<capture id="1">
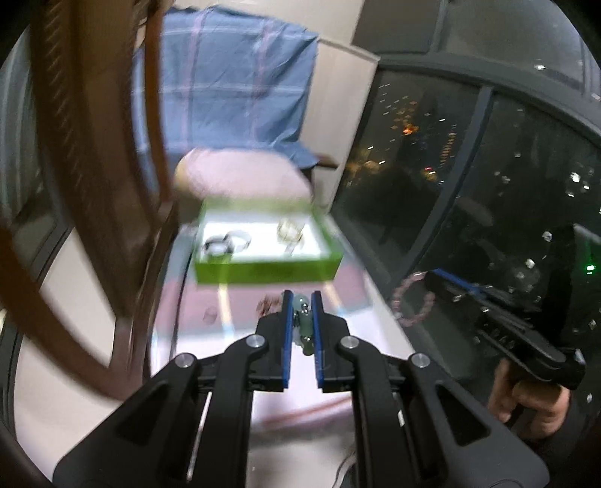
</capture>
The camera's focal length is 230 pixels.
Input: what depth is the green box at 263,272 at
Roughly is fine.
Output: Roughly 0.41 m
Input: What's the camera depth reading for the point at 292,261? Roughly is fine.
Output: Roughly 0.41 m
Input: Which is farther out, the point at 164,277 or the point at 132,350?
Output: The point at 164,277
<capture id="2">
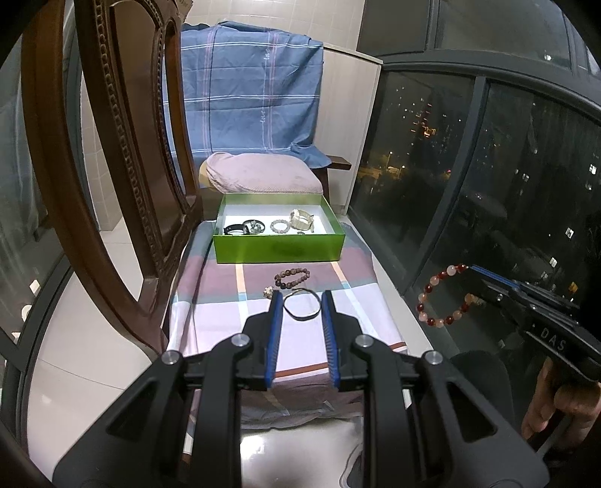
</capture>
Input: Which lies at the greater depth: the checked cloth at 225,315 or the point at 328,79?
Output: The point at 328,79
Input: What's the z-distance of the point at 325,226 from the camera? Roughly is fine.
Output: Roughly 0.61 m
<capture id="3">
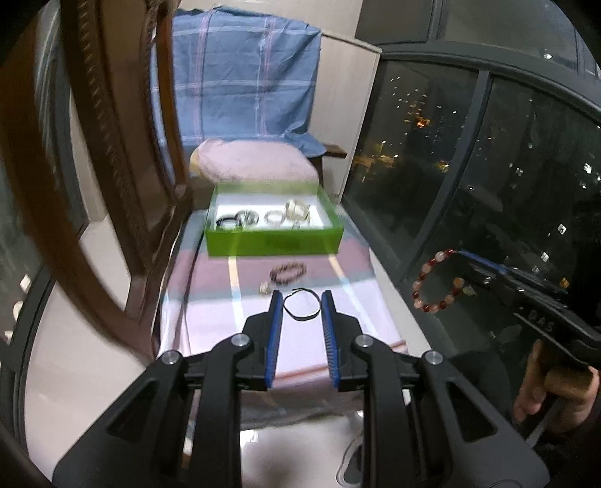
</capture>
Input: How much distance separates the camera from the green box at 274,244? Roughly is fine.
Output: Roughly 0.45 m
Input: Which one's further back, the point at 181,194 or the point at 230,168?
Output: The point at 230,168
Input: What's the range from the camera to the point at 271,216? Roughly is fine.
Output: Roughly 0.58 m
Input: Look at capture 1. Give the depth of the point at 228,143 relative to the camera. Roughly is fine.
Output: Roughly 1.03 m
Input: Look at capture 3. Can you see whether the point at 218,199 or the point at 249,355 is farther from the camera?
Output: The point at 218,199
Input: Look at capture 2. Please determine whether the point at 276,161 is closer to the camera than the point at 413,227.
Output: Yep
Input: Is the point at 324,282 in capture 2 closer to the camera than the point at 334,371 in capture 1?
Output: Nope
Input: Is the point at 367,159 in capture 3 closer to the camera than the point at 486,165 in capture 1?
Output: Nope
